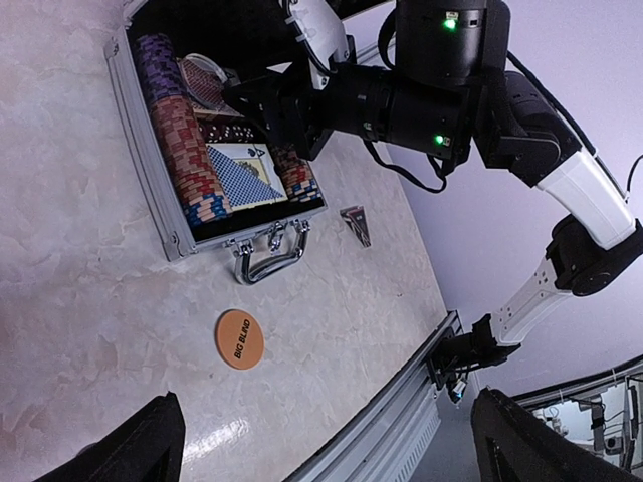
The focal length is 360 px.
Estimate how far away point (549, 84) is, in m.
0.678
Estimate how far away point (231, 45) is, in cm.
33.7
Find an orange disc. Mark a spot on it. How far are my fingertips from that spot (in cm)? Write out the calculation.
Where the fingertips would meet: at (326, 417), depth ≈ 9.4 cm
Orange disc: at (240, 338), depth ≈ 27.3 cm
Ahead = object depth - fingertip depth = 27.3 - 9.4 = 17.9 cm
Right of the fingertips ≈ -6.7 cm
Down from the fingertips ≈ 2.7 cm
Straight-line distance = √(ahead² + right² + down²) = √(17.9² + (-6.7)² + 2.7²) = 19.3 cm
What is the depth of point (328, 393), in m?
0.338
